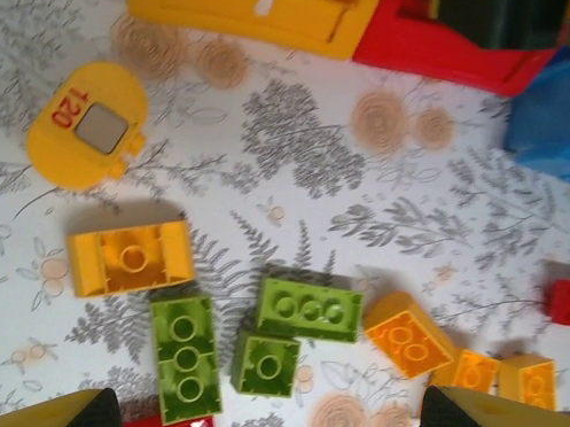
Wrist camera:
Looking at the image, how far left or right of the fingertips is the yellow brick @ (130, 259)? Roughly 0.068 m to the left for the yellow brick @ (130, 259).
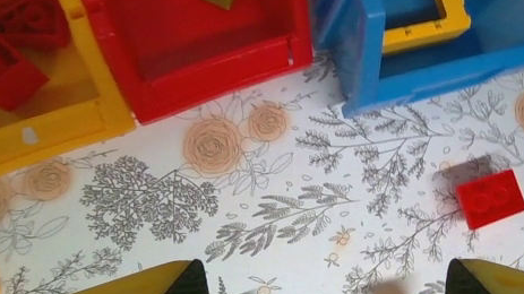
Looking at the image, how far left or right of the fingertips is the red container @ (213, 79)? Roughly 0.069 m to the left for the red container @ (213, 79).
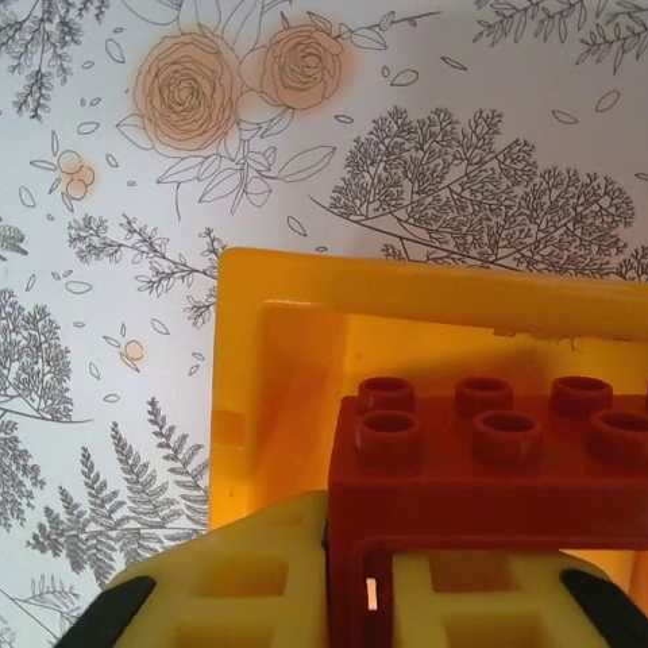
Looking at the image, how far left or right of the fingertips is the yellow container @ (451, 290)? Roughly 0.016 m to the right for the yellow container @ (451, 290).
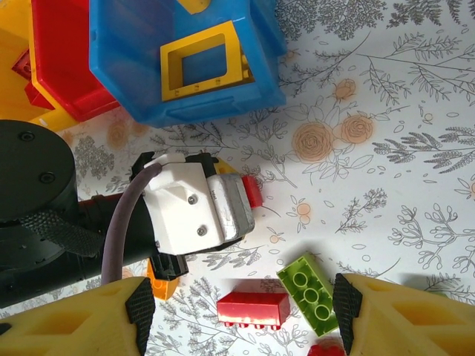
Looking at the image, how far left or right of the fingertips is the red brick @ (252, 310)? Roughly 0.012 m to the right for the red brick @ (252, 310).
